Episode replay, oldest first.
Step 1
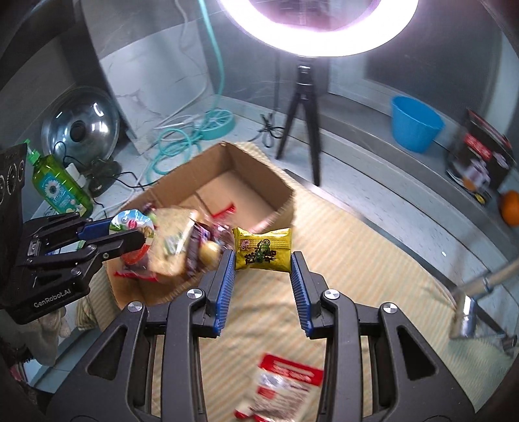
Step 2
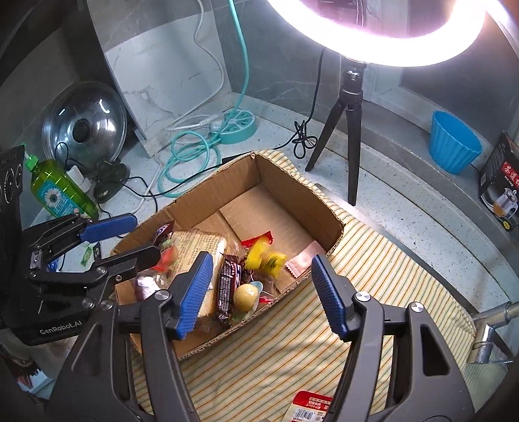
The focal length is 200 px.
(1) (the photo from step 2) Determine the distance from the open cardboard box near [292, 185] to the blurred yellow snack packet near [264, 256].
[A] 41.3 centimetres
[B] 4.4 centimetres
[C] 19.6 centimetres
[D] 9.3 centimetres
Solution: [D]
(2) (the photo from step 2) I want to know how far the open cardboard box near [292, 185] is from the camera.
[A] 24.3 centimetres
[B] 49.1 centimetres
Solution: [A]
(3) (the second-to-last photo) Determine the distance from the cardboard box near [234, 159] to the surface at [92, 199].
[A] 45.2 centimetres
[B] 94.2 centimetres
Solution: [A]
